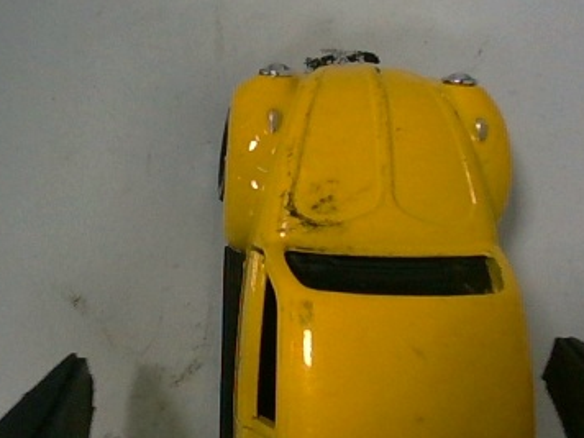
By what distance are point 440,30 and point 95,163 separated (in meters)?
0.079

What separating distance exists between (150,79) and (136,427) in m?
0.068

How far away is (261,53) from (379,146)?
0.152 ft

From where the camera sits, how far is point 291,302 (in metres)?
0.088

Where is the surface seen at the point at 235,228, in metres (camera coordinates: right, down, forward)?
(-0.009, 0.002, 0.106)

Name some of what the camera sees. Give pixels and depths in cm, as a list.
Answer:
- yellow beetle toy (378, 356): 8.8 cm

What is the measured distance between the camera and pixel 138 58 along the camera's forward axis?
0.131 m

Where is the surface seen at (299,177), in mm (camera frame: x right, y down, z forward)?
(1, -6, 98)

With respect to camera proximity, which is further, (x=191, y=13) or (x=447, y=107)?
(x=191, y=13)

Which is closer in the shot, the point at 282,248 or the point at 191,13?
the point at 282,248

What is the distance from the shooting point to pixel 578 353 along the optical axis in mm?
88

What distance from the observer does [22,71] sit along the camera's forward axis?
0.416 ft

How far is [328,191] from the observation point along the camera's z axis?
0.097 m

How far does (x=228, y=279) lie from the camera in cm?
11.0

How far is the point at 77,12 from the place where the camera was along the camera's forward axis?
0.131 meters

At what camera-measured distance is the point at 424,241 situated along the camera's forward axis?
0.097 meters

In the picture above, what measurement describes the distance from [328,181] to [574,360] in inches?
1.60
